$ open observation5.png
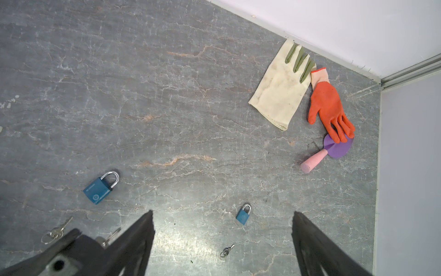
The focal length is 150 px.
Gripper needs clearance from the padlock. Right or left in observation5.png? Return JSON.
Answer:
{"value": "right"}
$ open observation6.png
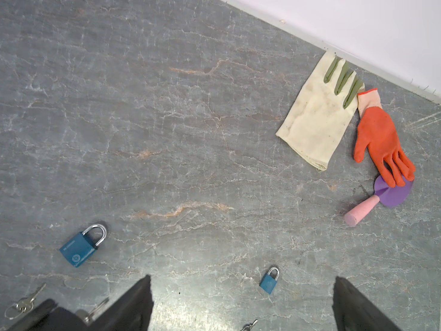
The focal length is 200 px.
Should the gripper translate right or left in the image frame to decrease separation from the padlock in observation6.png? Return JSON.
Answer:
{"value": "left"}
